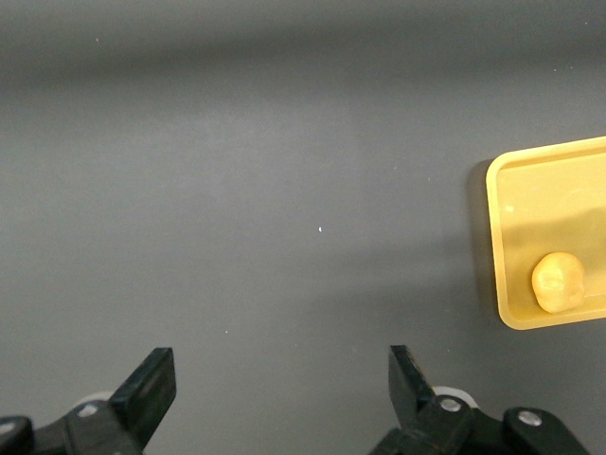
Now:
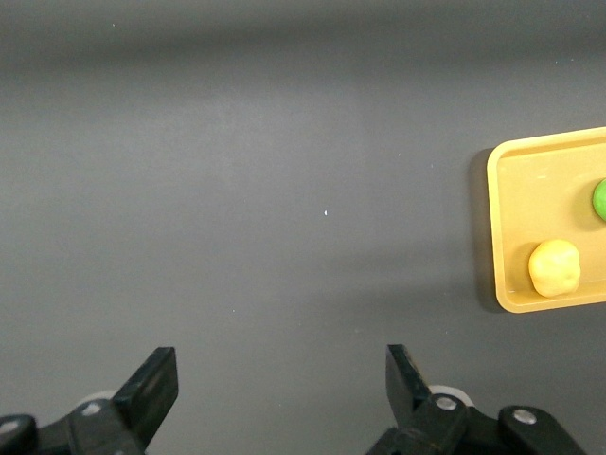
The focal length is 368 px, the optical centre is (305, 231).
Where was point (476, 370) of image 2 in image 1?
[479, 387]
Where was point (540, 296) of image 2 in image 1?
[544, 311]
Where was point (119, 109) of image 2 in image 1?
[105, 126]
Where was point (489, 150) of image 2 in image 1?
[488, 161]
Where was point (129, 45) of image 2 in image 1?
[113, 59]
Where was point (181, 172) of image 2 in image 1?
[170, 189]
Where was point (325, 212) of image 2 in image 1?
[319, 229]
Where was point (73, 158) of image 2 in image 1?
[58, 177]
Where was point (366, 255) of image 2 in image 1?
[363, 272]
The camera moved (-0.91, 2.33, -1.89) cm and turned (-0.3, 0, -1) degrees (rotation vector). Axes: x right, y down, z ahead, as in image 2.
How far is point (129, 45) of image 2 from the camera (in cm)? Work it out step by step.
Match in image 1: (113, 59)
Lens distortion: small
Without the rotation = (113, 59) rotated by (0.3, 0, 1) degrees = (116, 53)
Shift in x = 116 - 129 = -13 px
Pixels from centre = 116 - 305 = -189 px
Depth = (focal length × move right - pixels from centre × move ahead) / shift = (368 × (-0.91) - (-189) × (-1.89)) / (-13) = (-334.88 - 357.21) / (-13) = -692.09 / (-13) = 53.2 cm
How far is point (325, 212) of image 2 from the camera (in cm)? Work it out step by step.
Match in image 1: (319, 229)
Lens distortion: small
Without the rotation = (319, 229) rotated by (0.3, 0, 1) degrees = (319, 227)
Shift in y = 227 - 212 = 15 px
Pixels from centre = 227 - 231 = -4 px
Depth = (focal length × move down - pixels from centre × move ahead) / shift = (368 × 2.33 - (-4) × (-1.89)) / 15 = (857.44 - 7.56) / 15 = 849.88 / 15 = 56.7 cm
